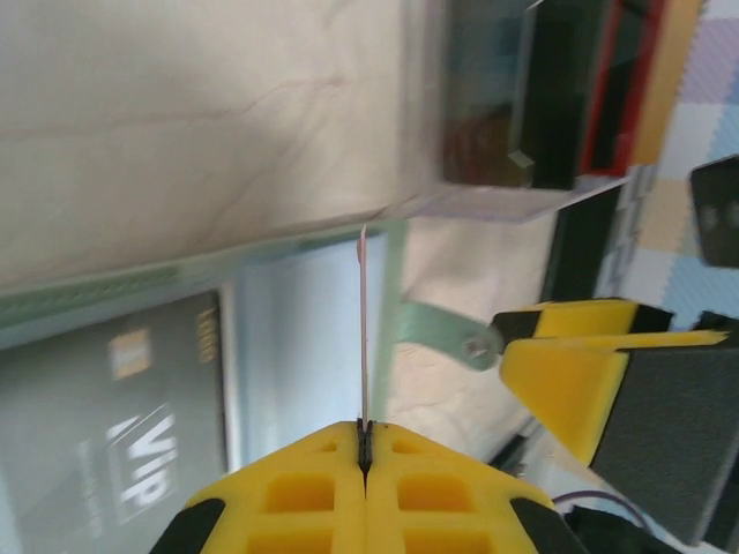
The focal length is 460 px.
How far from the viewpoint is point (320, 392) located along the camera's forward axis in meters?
0.184

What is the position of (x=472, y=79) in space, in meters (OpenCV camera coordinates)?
(0.044, -0.079, 0.179)

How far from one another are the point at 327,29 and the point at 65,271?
0.099m

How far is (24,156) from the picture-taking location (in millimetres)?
88

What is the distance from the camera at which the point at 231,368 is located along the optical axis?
14.2 cm

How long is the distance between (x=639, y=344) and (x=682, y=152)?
0.532 m

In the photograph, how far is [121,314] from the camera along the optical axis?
0.110m

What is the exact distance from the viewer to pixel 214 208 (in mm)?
124

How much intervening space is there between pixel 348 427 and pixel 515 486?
3.3 cm

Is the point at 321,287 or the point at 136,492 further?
the point at 321,287

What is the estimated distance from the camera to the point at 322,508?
0.070 meters

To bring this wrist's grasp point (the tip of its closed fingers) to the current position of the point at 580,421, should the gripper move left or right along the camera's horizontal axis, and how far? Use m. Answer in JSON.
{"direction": "right", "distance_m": 0.062}

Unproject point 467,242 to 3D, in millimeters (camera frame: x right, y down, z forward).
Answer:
(58, -20, 252)

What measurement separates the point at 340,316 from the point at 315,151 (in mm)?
66

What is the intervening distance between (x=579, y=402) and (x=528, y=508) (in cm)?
8.4

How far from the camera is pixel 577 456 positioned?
130 millimetres

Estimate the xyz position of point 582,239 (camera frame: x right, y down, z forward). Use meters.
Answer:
(0.177, -0.032, 0.365)

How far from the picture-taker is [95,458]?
0.108 meters

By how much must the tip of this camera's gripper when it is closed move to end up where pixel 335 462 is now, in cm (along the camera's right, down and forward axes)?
(-0.5, -0.6, -2.0)

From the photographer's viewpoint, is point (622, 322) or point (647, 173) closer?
point (622, 322)

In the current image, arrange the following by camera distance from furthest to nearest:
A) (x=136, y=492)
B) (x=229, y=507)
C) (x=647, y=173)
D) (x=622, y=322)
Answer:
(x=647, y=173) → (x=622, y=322) → (x=136, y=492) → (x=229, y=507)

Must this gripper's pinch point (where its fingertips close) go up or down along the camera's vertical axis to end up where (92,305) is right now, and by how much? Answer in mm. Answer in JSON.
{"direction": "up", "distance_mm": 29}

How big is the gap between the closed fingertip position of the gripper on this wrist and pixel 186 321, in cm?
6.3

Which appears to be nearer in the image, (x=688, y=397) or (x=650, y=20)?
(x=688, y=397)

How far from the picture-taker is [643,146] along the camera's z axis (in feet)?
0.697

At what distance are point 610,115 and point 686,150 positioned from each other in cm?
44.6

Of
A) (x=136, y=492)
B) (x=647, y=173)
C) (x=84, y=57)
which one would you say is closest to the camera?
(x=84, y=57)
